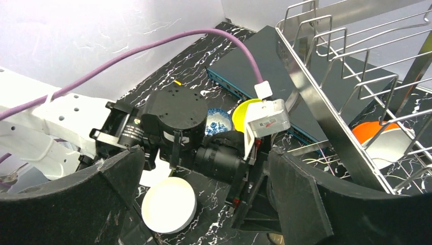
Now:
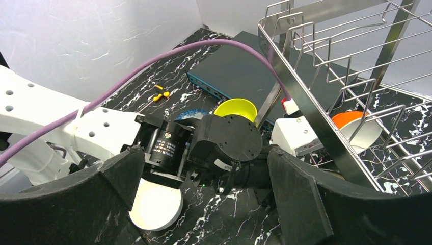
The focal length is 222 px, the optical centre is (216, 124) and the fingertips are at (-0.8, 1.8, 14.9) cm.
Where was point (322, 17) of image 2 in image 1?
[353, 17]
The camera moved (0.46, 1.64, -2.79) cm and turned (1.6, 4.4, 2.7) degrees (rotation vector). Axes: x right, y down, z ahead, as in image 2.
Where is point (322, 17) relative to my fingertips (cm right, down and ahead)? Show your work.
In image 1: (353, 17)
Lens distortion: small
With the camera's turn undone = (353, 17) rotated by (-1.6, -4.4, -2.7) degrees = (324, 23)
Disparity in y = 23 - 17 = 6 px, too small to triangulate
Estimated depth: about 28.9 cm
Right of the camera: about 14.0 cm
Down from the camera: about -14.1 cm
From the fingertips = (right, down, depth) - fingertips = (14.0, -14.1, 28.9) - (-0.8, 1.8, 14.9) = (14.8, -15.9, 14.0) cm
Between the fingers? no
